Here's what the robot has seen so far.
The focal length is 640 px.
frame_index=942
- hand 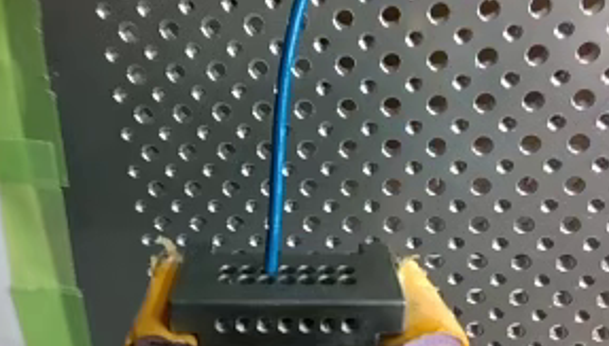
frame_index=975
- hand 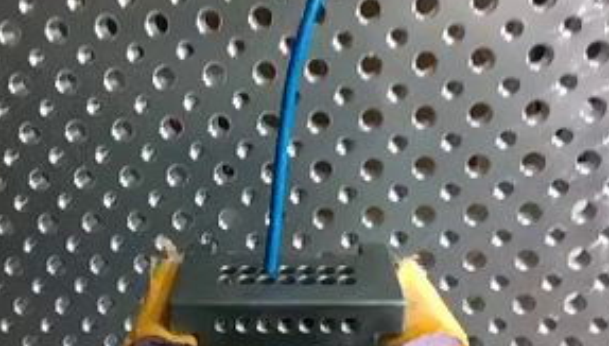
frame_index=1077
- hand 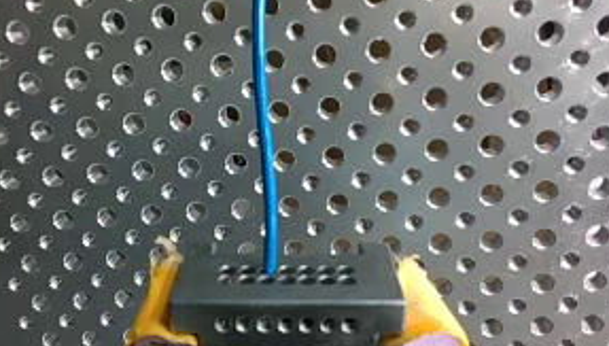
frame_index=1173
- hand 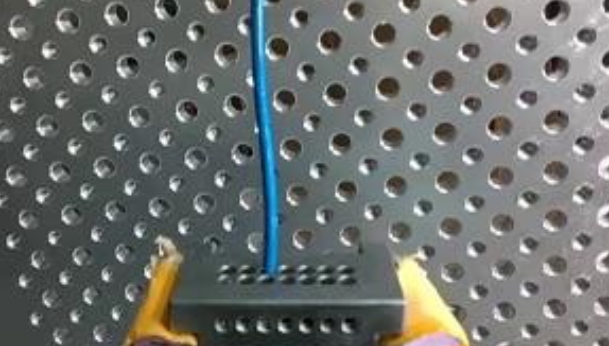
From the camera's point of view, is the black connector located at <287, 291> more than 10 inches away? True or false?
false

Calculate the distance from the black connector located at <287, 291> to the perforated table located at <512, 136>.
6.5 inches

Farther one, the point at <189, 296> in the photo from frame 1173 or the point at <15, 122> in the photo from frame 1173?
the point at <15, 122> in the photo from frame 1173

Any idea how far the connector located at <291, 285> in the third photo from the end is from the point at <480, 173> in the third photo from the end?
6.3 inches

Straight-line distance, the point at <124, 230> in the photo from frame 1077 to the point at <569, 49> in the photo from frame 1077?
7.5 inches

